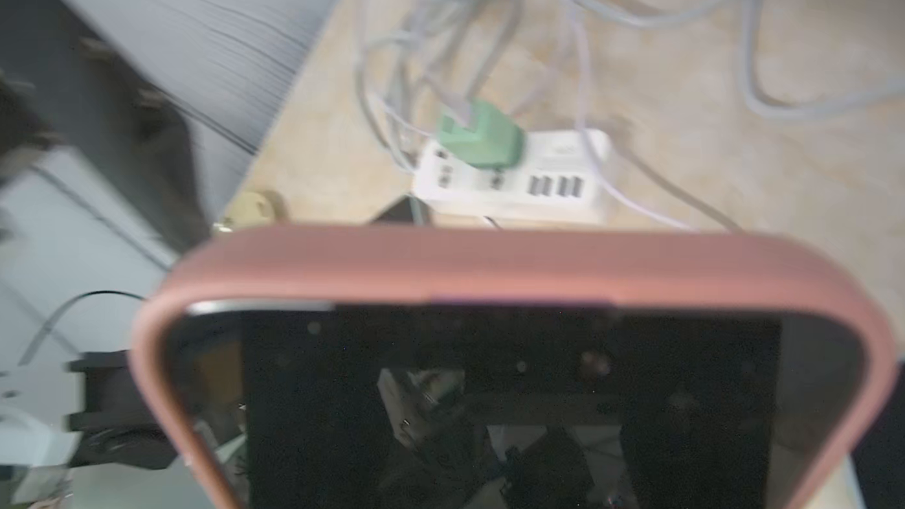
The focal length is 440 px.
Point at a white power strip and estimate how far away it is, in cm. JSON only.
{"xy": [550, 188], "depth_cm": 28.8}
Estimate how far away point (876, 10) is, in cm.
23.2
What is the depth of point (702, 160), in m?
0.268
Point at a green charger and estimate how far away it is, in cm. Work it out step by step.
Pixel: (485, 145)
Edge pixels: (464, 161), (499, 110)
Span in pixels = √((499 - 464)² + (161 - 110)²) = 62 px
True span ≈ 4.0 cm
Depth = focal length · true span / span in pixels = 440 · 4.0 / 62 = 28.4 cm
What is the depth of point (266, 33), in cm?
53.3
